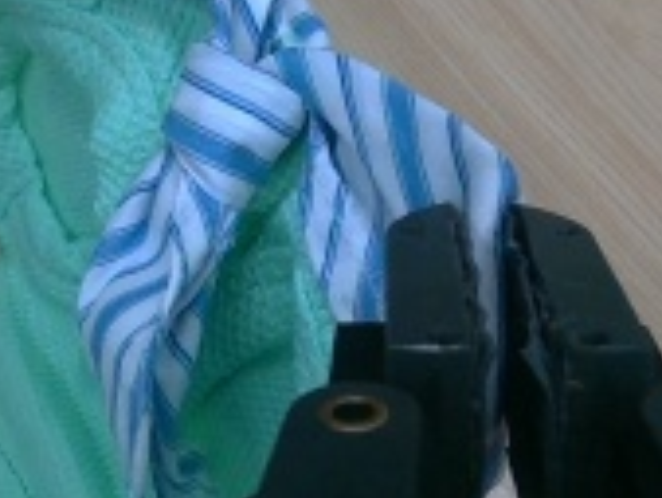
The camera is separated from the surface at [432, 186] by 9.4 centimetres.
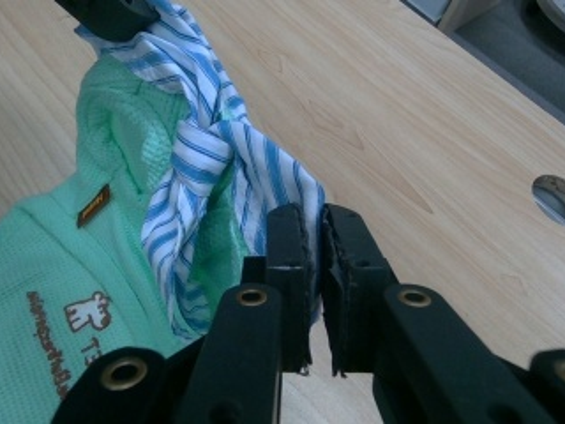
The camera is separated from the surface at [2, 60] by 28.8 centimetres.
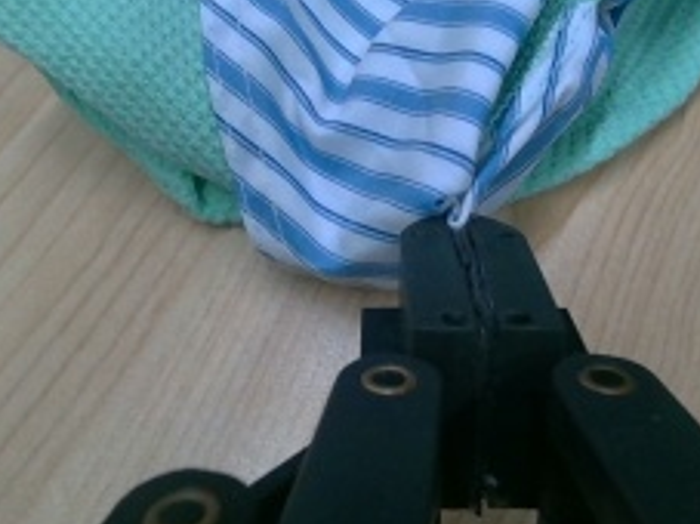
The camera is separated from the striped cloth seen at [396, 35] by 10.8 centimetres.
